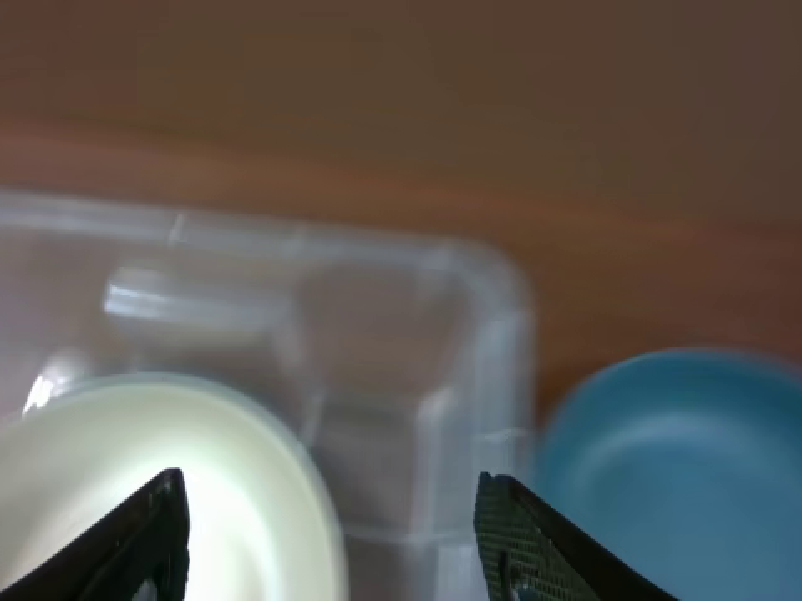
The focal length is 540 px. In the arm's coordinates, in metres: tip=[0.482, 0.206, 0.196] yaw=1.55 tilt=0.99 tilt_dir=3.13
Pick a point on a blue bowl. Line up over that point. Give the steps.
Blue bowl: at (712, 453)
Spot straight below the gripper: (351, 579)
Error right in the picture ≈ 0.201 m
Error up in the picture ≈ 0.068 m
Picture right, in the arm's axes = (cos(yaw), sin(yaw)) = (cos(1.55), sin(1.55)) = (0.021, 1.000)
Picture up, in the arm's axes = (-sin(yaw), cos(yaw)) = (-1.000, 0.021)
Move = error right × picture right + error up × picture up = 0.201 × (0.021, 1.000) + 0.068 × (-1.000, 0.021) = (-0.064, 0.202) m
New position = tip + move = (0.482, 0.206) + (-0.064, 0.202) = (0.418, 0.408) m
Distance to move = √((-0.064)² + 0.202²) = 0.212 m
Lined up to begin with (within 0.02 m)? 0.212 ≥ 0.02, so no
